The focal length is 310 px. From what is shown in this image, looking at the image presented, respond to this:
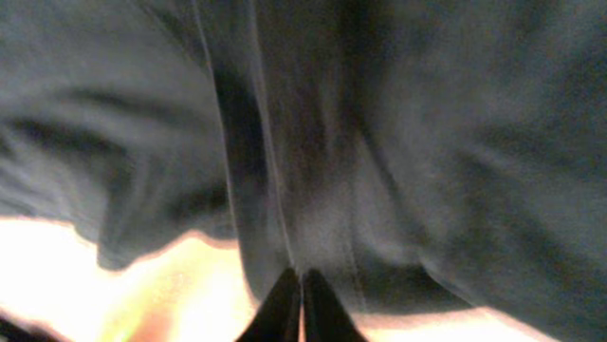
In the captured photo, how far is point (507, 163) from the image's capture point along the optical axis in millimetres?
91

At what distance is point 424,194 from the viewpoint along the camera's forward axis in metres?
0.104

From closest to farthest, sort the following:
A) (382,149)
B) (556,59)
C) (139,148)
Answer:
(556,59) → (382,149) → (139,148)

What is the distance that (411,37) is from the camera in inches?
3.37

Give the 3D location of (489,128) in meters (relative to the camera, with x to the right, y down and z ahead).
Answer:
(0.055, -0.012, 0.088)

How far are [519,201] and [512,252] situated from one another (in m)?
0.018

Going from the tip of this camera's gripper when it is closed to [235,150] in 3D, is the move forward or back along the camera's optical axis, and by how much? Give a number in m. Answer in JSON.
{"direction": "forward", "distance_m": 0.023}

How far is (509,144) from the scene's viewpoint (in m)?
0.089

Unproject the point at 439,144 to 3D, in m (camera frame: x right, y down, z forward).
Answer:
(0.044, -0.008, 0.096)

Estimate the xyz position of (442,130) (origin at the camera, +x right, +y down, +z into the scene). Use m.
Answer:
(0.043, -0.012, 0.094)

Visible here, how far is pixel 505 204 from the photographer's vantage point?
0.317 ft

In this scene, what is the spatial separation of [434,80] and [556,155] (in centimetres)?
4.0

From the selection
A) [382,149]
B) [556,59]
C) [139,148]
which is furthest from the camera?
[139,148]

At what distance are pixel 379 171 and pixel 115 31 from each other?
0.381 ft

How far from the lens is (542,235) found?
9.6cm

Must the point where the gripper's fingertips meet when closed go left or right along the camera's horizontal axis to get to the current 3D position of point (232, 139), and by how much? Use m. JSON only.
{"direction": "left", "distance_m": 0.025}

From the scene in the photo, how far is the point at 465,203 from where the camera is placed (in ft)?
0.329

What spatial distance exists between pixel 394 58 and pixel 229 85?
57 mm

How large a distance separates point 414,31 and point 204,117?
80mm

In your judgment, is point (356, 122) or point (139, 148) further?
point (139, 148)

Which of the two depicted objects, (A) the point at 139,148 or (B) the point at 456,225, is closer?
(B) the point at 456,225

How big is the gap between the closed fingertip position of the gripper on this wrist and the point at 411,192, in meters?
0.048

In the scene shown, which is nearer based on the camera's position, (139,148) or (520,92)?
(520,92)

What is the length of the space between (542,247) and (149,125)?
0.497 feet

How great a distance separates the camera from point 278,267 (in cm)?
13.0

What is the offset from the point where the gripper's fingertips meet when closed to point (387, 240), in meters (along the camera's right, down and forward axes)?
(0.032, -0.009, 0.019)

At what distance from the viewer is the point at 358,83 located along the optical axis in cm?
9.6
